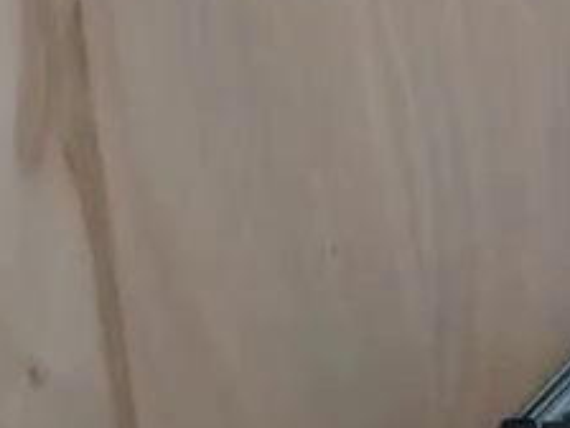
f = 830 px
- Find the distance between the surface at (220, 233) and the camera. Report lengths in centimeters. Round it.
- That's 13 centimeters.
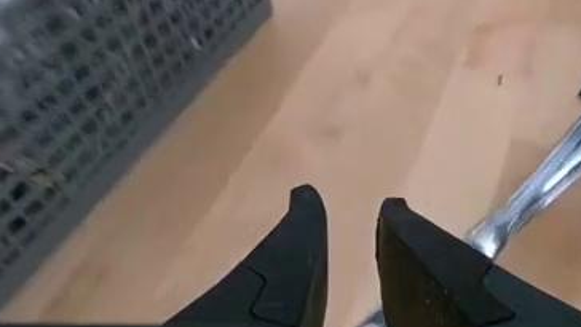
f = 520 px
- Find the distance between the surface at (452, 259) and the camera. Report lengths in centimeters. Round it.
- That's 7 centimeters.
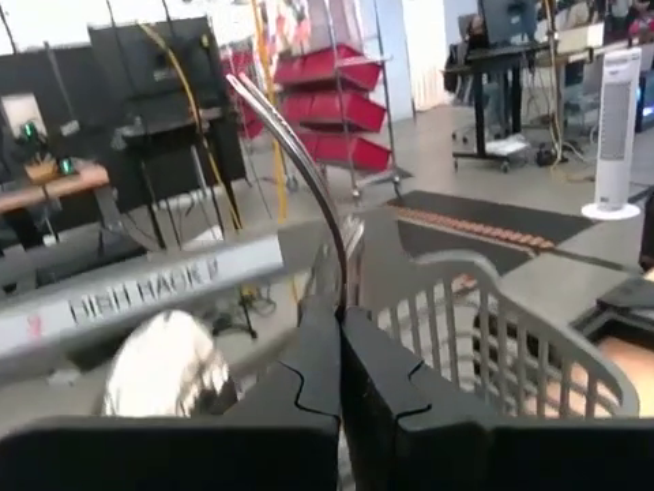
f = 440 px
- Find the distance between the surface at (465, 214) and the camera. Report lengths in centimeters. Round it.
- That's 302 centimeters.
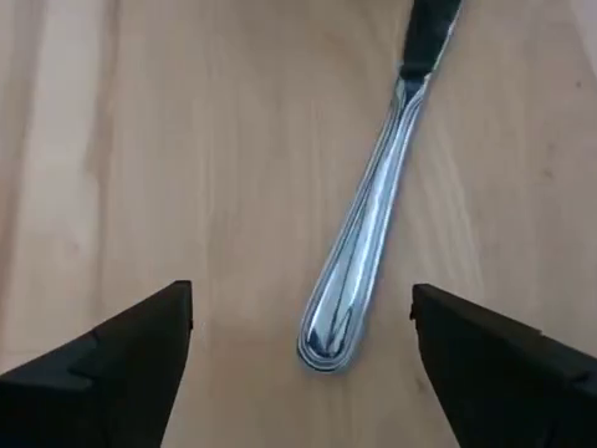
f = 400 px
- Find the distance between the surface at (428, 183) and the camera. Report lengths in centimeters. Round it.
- That's 14 centimeters.
